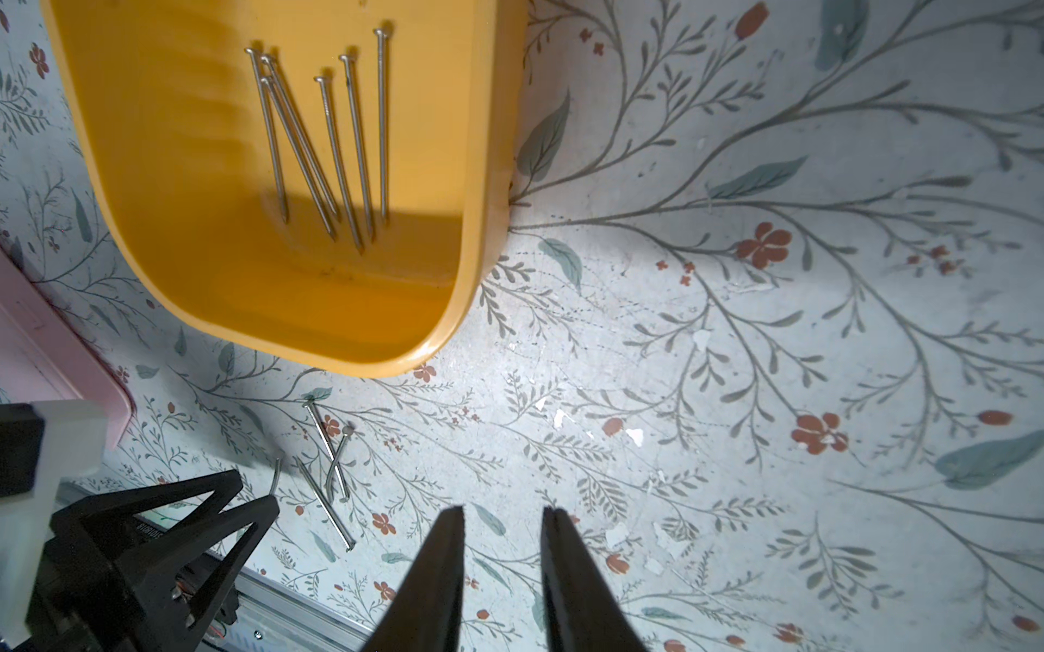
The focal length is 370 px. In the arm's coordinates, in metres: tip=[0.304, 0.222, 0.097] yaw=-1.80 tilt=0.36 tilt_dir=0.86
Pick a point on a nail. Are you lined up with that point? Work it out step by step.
Nail: pixel (324, 87)
Spot straight below the gripper: (569, 378)
Offset right in the picture ~ -0.116 m
Offset up in the picture ~ 0.121 m
Picture right, in the arm's axes = (cos(yaw), sin(yaw)) = (cos(-1.80), sin(-1.80)) = (-0.227, -0.974)
Picture up, in the arm's axes = (-sin(yaw), cos(yaw)) = (0.974, -0.227)
Move = offset right * picture right + offset up * picture up = -0.116 * (-0.227, -0.974) + 0.121 * (0.974, -0.227) = (0.144, 0.086) m
Target = tip + move = (0.304, 0.222) + (0.144, 0.086) = (0.448, 0.308) m
Length of the move = sqrt(0.144**2 + 0.086**2) = 0.168 m
Lined up (within 0.02 m)? 0.168 >= 0.02, so no
